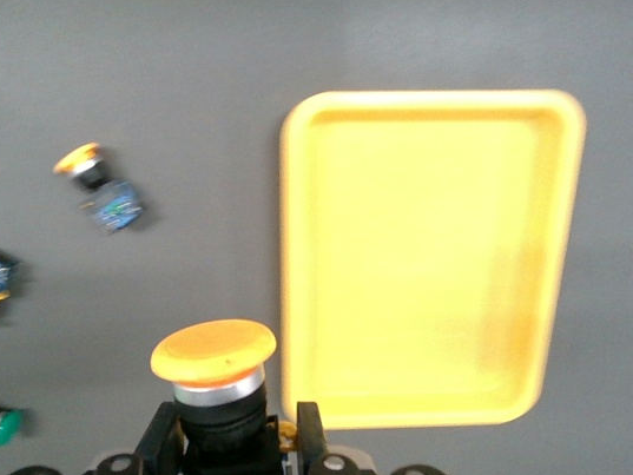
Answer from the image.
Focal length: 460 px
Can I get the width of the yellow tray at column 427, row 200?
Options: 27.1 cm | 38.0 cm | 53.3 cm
27.1 cm
